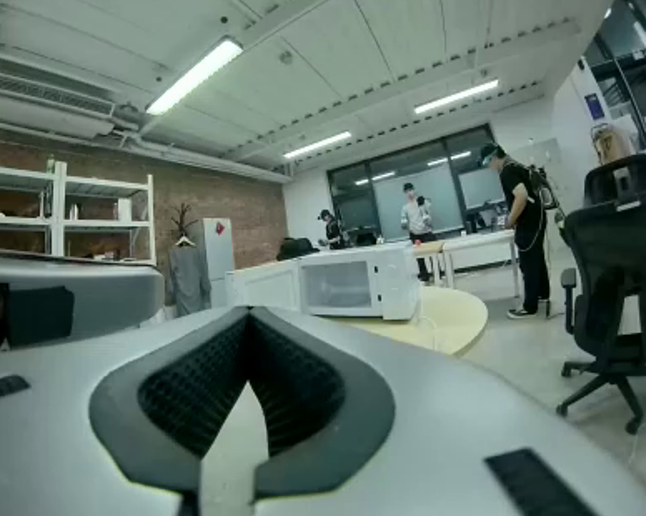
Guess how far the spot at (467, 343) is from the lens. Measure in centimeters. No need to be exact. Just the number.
67
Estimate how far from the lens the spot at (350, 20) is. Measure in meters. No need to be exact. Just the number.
1.64
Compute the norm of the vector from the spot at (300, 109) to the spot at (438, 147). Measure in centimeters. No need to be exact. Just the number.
298
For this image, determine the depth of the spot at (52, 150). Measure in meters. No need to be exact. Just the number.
1.58
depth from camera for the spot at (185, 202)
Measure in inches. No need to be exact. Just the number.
133
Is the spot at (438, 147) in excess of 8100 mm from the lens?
Nope
